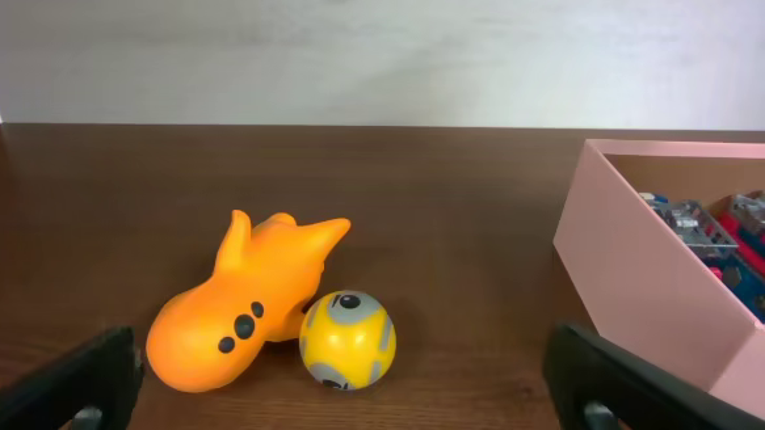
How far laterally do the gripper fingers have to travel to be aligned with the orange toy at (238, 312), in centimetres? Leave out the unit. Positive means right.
-6.1
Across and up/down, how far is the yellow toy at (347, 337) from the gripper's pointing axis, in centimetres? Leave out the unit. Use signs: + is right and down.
[0.1, 10.5]
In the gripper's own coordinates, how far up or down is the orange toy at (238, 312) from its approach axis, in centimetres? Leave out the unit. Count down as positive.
9.6
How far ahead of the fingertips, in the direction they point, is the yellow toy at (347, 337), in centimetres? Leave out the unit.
10.9
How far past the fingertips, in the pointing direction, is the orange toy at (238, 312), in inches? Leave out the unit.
4.7
